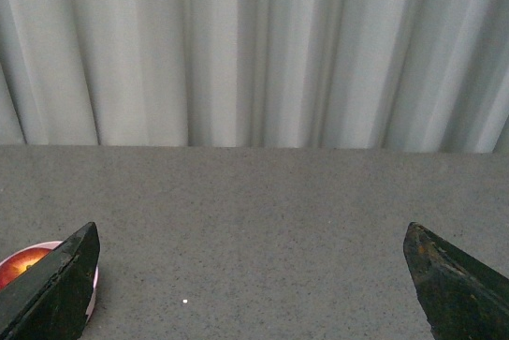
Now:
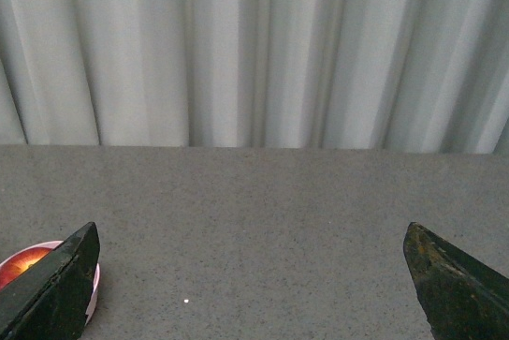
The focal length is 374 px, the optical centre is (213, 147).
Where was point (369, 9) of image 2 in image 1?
[368, 8]
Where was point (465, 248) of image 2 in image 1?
[465, 248]
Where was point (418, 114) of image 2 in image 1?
[418, 114]
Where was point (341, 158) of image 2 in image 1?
[341, 158]
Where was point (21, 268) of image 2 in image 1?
[20, 269]
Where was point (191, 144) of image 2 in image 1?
[190, 144]
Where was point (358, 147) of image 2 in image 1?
[358, 146]
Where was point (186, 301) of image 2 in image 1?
[185, 301]
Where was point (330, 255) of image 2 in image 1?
[329, 254]
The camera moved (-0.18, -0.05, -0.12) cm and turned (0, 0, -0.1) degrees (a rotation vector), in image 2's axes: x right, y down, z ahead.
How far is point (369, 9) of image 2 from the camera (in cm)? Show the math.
Match in image 1: (368, 8)
Lens distortion: small
Without the rotation = (368, 8) rotated by (0, 0, 0.1) degrees = (368, 8)
Disparity in x = 368 - 369 = -1 px, too small to triangulate
Estimated depth ≈ 61.3 cm
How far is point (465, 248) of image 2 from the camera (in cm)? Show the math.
Match in image 1: (465, 248)
Lens distortion: small
Without the rotation = (465, 248) rotated by (0, 0, 0.1) degrees = (465, 248)
Disparity in x = 465 - 465 = 0 px, too small to triangulate
Estimated depth ≈ 48.9 cm
